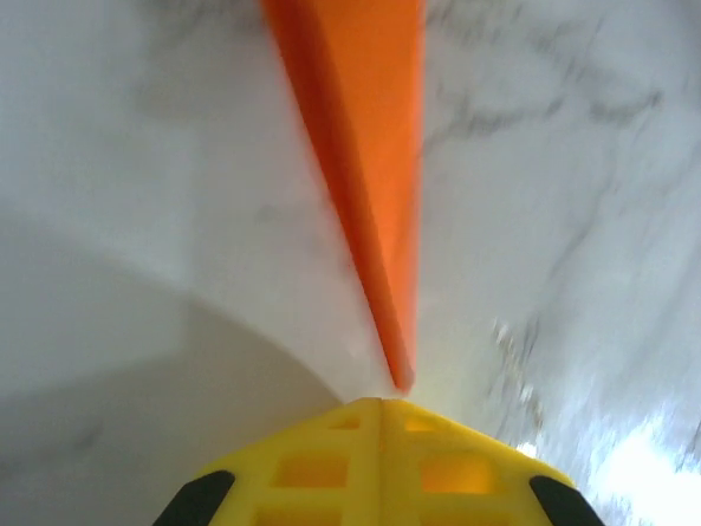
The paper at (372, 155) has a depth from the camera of 3.3 inches.
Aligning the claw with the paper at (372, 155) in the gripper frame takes 0.1 inches to the left and 2.0 inches up.
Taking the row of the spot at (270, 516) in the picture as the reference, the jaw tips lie above it.
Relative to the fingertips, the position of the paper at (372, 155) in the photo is higher.
